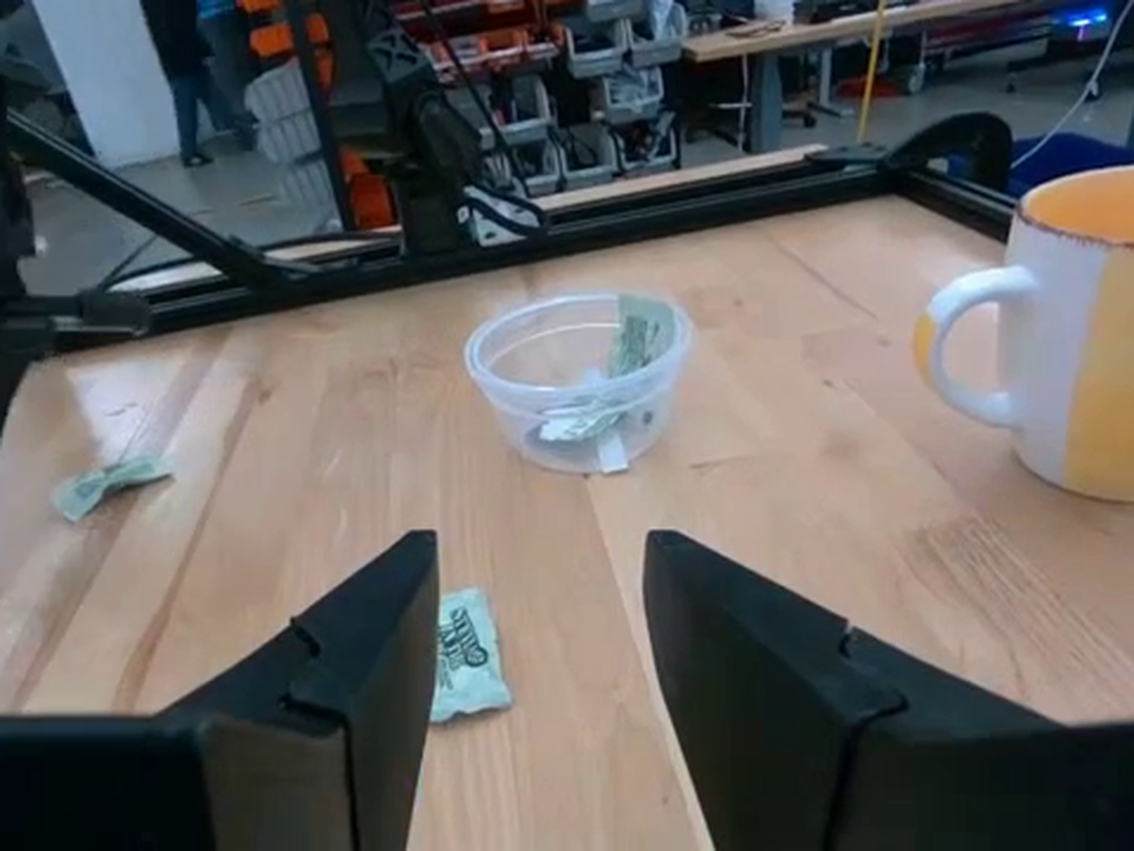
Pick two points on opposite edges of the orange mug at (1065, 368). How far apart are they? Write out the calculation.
Physical span ≈ 11.7 cm
Endpoints: (1065, 176), (1065, 490)
Span in the image = 490 − 176 = 314 px
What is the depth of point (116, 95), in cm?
481.8
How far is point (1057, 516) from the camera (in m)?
0.283
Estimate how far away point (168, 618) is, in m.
0.327
